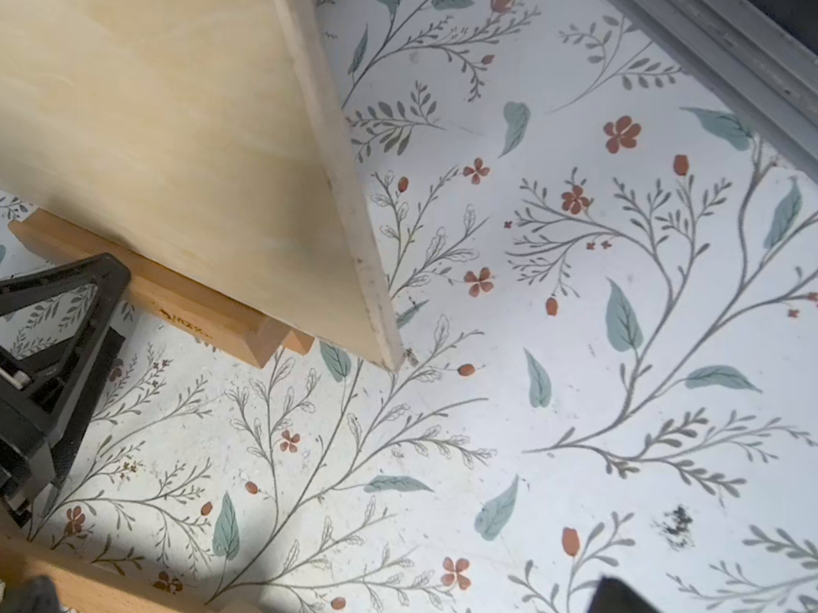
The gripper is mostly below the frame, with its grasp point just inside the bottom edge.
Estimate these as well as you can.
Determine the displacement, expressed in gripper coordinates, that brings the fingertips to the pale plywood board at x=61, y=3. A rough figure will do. It's 0.07m left, 0.09m up and 0.09m forward in the gripper's frame.
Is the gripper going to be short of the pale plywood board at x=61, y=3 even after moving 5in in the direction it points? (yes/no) No
